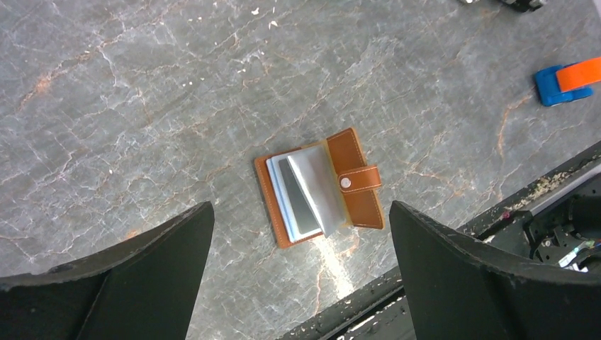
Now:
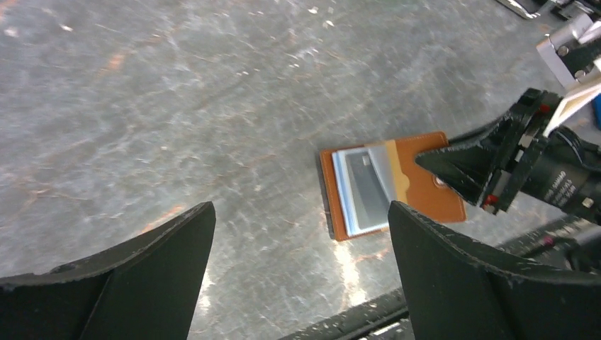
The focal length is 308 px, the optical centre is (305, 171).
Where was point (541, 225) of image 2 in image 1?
[498, 202]
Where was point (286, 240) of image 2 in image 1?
[253, 250]
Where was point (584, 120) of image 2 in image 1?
[527, 96]
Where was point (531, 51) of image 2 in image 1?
[475, 35]
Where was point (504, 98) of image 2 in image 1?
[454, 83]
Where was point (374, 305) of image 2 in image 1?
[349, 302]
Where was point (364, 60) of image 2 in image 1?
[313, 58]
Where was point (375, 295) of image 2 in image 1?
[348, 292]
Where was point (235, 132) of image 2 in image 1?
[186, 146]
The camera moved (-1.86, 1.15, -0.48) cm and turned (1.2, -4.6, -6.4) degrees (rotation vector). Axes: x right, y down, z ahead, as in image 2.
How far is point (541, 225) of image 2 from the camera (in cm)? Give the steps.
Same point in image 1: (498, 202)
Lens distortion: small
Corrected for the turn = (498, 202) rotated by (-1.2, 4.6, 6.4) degrees = (530, 234)
Shift in x = 530 - 541 = -11 px
Pixels from centre = 530 - 305 = 225 px
Depth = (focal length * move right - pixels from centre * move ahead) / shift = (308 * (-1.86) - 225 * (-0.48)) / (-11) = (-572.88 - (-108)) / (-11) = -464.88 / (-11) = 42.3 cm
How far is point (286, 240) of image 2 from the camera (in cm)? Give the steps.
Same point in image 1: (253, 250)
Lens distortion: small
Corrected for the turn = (253, 250) rotated by (-1.2, 4.6, 6.4) degrees = (269, 251)
Shift in x = 269 - 286 = -17 px
Pixels from centre = 269 - 305 = -36 px
Depth = (focal length * move right - pixels from centre * move ahead) / shift = (308 * (-1.86) - (-36) * (-0.48)) / (-17) = (-572.88 - 17.28) / (-17) = -590.16 / (-17) = 34.7 cm
